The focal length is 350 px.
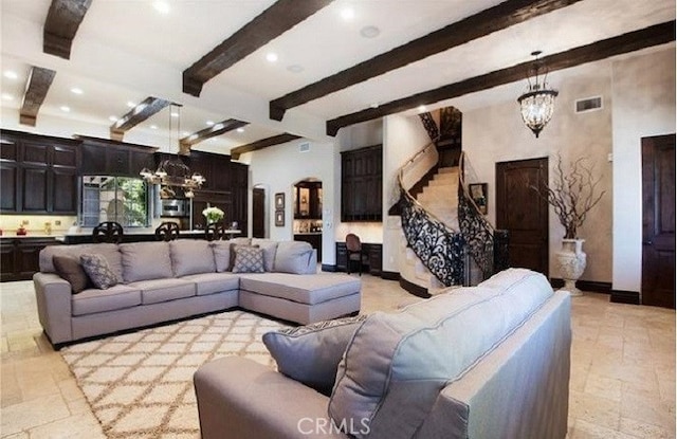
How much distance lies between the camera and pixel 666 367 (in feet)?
9.59

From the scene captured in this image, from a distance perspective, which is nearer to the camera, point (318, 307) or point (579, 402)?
point (579, 402)

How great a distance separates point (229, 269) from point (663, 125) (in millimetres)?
6374

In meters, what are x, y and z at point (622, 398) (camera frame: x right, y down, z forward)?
(1.97, 1.24, 2.42)

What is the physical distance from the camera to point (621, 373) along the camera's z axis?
2.79 metres

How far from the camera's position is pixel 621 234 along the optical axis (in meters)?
5.12

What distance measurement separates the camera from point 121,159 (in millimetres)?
8195

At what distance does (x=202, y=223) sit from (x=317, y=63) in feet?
20.0

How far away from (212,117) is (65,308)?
5.35m

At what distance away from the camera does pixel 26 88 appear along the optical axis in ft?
18.9

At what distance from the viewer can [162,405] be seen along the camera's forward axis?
2232 millimetres

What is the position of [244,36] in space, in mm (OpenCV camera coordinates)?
(-1100, -2150, 4098)

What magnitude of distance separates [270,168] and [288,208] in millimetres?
1476

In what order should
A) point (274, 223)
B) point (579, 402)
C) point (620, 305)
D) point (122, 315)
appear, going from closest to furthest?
1. point (579, 402)
2. point (122, 315)
3. point (620, 305)
4. point (274, 223)

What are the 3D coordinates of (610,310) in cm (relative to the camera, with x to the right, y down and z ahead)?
(369, 123, 473)

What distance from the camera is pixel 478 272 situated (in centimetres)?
574

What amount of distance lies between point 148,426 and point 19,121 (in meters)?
8.11

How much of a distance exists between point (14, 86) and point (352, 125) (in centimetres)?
632

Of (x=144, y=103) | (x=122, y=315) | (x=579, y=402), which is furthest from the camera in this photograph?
(x=144, y=103)

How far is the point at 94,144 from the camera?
7793 millimetres

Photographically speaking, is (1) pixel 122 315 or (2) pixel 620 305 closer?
(1) pixel 122 315

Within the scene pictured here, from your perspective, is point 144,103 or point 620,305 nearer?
point 620,305

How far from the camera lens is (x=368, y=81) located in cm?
577
